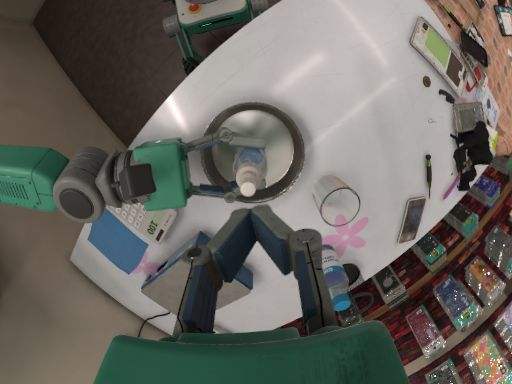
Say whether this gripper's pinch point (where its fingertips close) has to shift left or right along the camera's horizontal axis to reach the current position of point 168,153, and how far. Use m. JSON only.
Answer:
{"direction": "left", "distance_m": 0.086}

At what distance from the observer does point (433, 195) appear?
360mm

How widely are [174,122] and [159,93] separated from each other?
862 mm

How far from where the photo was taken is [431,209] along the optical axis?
1.230ft

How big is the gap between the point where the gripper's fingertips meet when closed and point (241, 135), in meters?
0.132

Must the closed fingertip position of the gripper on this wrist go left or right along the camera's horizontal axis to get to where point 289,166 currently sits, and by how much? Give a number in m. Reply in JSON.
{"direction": "right", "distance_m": 0.054}

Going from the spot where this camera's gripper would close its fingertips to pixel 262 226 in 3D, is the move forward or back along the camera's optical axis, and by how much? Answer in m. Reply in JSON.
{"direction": "back", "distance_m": 0.017}

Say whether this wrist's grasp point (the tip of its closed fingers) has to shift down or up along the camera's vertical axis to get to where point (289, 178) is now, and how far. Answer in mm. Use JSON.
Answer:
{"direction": "up", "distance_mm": 43}

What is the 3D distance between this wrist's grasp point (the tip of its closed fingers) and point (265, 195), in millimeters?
201

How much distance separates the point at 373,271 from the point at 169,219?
488 millimetres

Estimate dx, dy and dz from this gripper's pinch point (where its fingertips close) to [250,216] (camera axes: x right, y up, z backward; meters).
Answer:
(-0.002, 0.008, 0.003)

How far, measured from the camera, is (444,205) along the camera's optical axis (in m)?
0.371

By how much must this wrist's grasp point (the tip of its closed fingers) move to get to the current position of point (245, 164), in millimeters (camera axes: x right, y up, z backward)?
(-9, 49, -75)

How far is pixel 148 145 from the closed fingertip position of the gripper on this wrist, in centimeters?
14.8

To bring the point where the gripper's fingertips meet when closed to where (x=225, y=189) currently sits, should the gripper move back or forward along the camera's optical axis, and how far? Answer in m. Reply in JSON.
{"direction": "forward", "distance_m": 0.128}

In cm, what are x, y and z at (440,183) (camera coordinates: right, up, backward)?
(42.5, 2.0, -34.8)

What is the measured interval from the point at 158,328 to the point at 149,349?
766 mm

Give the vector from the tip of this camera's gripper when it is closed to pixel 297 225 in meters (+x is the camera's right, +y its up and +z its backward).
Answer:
(0.079, -0.040, -0.259)

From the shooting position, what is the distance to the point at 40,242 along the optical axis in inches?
15.24

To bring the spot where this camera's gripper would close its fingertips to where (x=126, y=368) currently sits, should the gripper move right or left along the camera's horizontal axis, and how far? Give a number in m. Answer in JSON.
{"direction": "left", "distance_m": 0.029}
